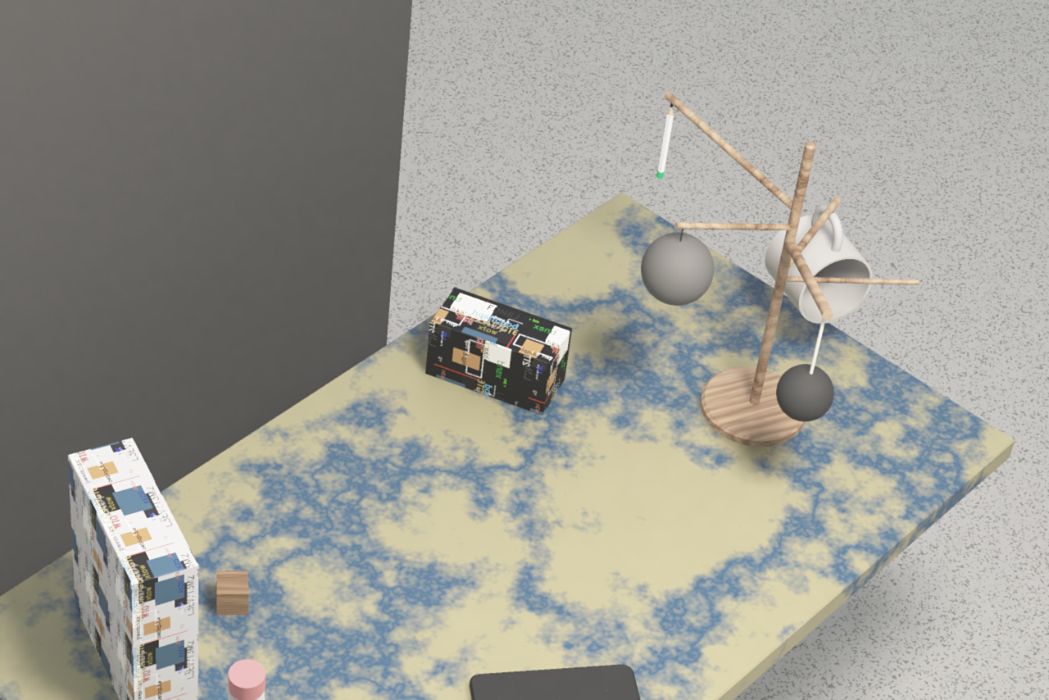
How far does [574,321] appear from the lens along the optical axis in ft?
8.822

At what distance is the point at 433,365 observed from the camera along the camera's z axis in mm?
2591

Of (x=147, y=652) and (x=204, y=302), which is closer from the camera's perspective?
(x=147, y=652)

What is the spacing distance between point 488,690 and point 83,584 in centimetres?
39.1

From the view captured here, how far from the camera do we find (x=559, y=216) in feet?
12.403

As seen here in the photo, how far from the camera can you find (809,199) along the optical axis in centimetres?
387.0

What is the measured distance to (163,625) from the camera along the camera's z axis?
7.012 feet

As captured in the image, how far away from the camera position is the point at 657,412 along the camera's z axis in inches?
102.16

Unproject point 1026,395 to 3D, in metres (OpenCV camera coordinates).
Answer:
(0.738, 0.067, 3.578)

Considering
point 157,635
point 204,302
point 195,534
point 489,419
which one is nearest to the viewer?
point 157,635

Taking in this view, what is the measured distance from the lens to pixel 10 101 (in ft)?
8.274

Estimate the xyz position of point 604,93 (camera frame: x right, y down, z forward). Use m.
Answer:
(0.132, -0.425, 4.027)

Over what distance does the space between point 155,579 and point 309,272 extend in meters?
1.077

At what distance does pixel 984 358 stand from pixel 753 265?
14.94 inches

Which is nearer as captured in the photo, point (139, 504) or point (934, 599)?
point (139, 504)

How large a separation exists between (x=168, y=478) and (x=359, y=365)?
0.610m

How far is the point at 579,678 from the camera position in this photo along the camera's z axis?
2.306 meters
